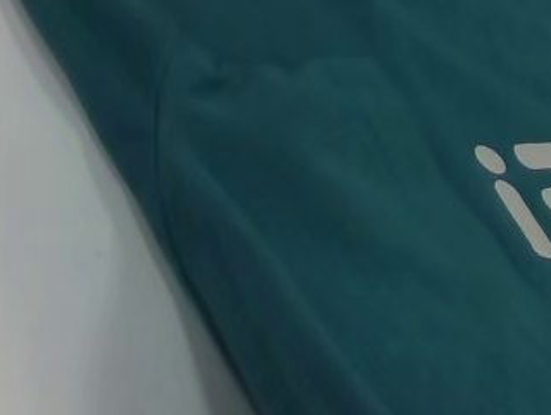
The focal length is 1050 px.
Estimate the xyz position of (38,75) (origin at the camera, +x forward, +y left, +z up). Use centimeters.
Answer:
(30.3, 6.7, 3.8)

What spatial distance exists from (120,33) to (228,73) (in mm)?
35

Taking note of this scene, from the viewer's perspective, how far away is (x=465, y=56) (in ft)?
1.331

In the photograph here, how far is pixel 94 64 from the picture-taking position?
30.9 cm

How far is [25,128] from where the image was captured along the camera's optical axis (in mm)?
289

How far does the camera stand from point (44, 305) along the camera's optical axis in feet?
0.839

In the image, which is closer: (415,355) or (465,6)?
(415,355)

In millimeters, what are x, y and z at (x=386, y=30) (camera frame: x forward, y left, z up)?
(392, -41, 67)

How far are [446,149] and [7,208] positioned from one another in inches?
6.11

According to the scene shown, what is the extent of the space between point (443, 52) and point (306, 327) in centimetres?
16.9

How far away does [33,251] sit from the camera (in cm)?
26.4

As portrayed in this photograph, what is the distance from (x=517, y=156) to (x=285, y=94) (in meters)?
0.095

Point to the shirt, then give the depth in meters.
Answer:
(408, 25), 0.402 meters

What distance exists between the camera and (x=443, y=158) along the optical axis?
1.163 ft

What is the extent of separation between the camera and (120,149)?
295 mm

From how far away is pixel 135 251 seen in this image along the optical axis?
10.94 inches

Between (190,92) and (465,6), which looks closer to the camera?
(190,92)

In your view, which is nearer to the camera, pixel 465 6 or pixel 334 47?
pixel 334 47
